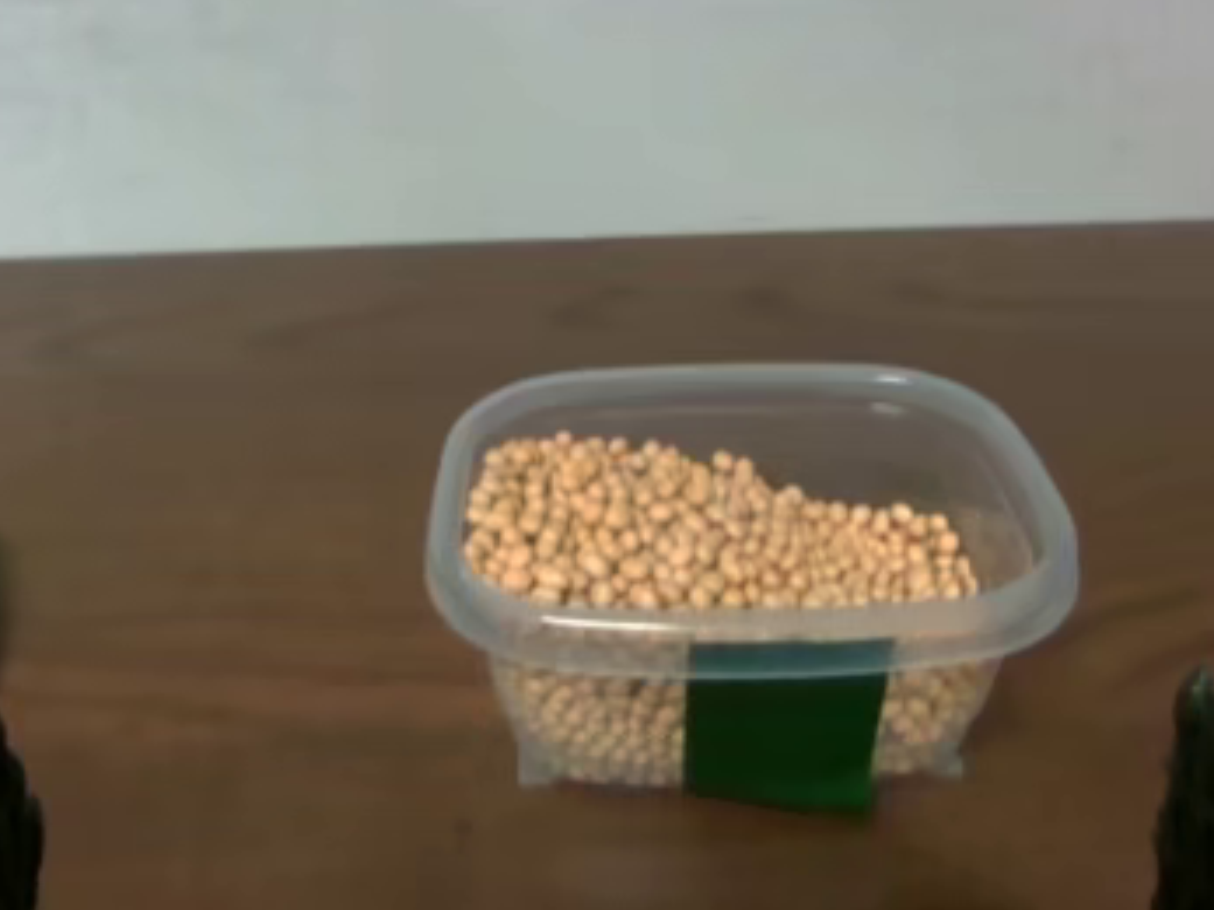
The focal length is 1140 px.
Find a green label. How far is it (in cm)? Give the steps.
Position in the image: (781, 733)
Endpoints: (687, 728), (876, 728)
Size in pixels = 876 - 687 = 189 px
Actual size ≈ 4.4 cm
Depth = focal length × actual size / size in pixels = 1140 × 4.4 / 189 = 26.5 cm
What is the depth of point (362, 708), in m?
0.33
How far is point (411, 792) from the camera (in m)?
0.30
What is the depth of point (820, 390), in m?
0.34
